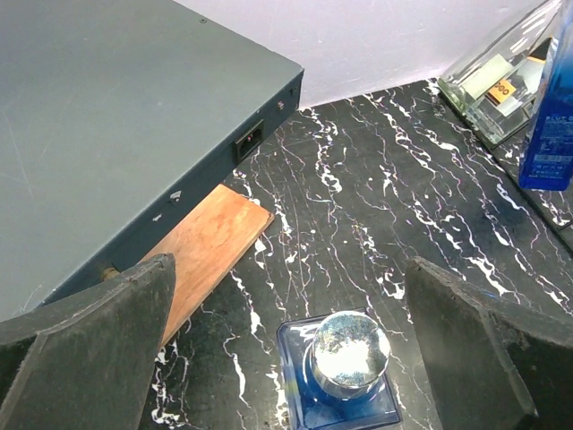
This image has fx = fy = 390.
[request] i need the depth for the silver cap
[reply] ~6.6 in
[request] Is the silver cap more than 3.1 in wide, edge to edge?
[reply] no
[request] Estimate, in the real 3D scene, the distance from the silver cap at pixel [350, 344] to the wooden board at pixel [216, 233].
[reply] ~16.0 in
